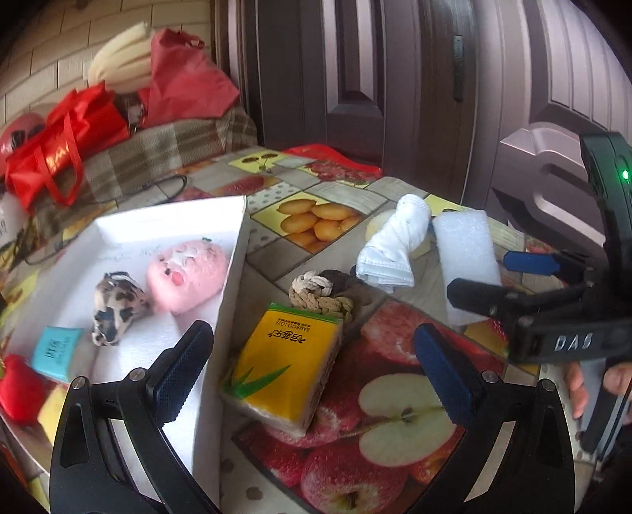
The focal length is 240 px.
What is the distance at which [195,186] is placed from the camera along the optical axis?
1.326ft

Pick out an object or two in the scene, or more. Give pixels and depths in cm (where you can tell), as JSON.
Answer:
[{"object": "leopard scrunchie", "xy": [115, 312], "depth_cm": 11.6}, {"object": "white box", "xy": [233, 277]}, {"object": "white foam block", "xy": [466, 257], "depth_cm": 15.1}, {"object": "red soft toy", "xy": [20, 390]}, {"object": "rope knot", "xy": [320, 297]}, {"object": "pink plush", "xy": [188, 275], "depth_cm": 16.2}]

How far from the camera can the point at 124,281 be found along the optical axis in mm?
136

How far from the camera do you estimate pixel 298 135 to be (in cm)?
78.2

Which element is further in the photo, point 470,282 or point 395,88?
point 395,88

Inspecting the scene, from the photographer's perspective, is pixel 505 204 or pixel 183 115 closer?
pixel 505 204

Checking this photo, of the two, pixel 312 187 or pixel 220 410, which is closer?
pixel 220 410

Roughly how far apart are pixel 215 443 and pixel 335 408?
0.072m

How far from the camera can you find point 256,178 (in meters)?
0.402

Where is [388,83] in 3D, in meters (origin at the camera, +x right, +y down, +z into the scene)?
(0.197, -0.458, 0.490)

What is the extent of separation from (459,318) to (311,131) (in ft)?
2.626

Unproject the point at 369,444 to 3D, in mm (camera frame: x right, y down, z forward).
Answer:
(31, 102, 103)

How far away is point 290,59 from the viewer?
59.8 cm

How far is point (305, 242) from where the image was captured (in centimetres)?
25.7

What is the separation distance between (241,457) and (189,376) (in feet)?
0.221

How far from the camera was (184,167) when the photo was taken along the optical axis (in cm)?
56.5

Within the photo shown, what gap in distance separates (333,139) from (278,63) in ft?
1.065

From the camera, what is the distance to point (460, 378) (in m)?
0.063
